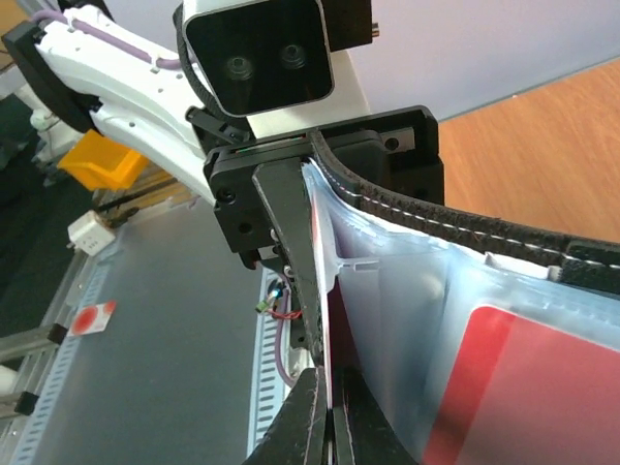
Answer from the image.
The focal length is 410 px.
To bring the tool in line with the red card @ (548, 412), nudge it right.
